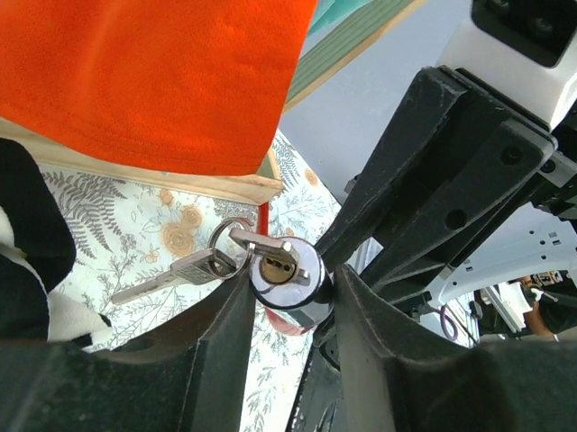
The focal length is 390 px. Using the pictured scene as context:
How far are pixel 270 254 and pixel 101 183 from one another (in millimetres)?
332

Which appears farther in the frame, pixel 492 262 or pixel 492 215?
pixel 492 262

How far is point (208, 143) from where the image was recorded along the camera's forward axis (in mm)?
173

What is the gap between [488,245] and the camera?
0.492 m

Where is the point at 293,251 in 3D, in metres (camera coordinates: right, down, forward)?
(0.002, 0.013, 0.137)

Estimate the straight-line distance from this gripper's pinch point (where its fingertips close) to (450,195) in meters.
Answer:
0.072

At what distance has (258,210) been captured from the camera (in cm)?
58.7

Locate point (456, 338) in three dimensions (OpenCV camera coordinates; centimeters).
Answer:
(41.1, 30.1, 92.8)

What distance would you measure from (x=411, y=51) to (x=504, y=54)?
0.571 meters

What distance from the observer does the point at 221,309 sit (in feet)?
0.318

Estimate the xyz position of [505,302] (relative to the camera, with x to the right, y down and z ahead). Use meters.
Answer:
(0.773, 0.310, 1.346)

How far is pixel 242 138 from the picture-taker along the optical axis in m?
0.174

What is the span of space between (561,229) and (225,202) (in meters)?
0.426

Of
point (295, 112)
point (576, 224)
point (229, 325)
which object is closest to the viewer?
point (229, 325)

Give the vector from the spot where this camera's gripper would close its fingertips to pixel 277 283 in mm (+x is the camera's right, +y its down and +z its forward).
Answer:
(-7, 3, -14)

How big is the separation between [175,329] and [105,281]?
0.318 metres

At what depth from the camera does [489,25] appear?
160 millimetres

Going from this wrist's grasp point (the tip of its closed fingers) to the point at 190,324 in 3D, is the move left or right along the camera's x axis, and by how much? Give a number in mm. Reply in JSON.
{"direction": "left", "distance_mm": 25}

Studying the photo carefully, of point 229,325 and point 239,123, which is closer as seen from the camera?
point 229,325

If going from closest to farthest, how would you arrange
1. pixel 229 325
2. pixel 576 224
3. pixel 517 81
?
1. pixel 229 325
2. pixel 517 81
3. pixel 576 224

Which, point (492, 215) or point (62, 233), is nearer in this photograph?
point (492, 215)

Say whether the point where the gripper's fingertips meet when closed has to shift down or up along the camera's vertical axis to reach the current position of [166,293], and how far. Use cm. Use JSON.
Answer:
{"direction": "down", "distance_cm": 6.1}

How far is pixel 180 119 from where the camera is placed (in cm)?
16.4

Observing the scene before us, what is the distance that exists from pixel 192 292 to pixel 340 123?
489 millimetres

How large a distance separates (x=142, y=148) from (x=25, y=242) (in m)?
0.148

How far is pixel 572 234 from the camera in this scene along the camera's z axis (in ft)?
1.467

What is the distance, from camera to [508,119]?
15.2cm
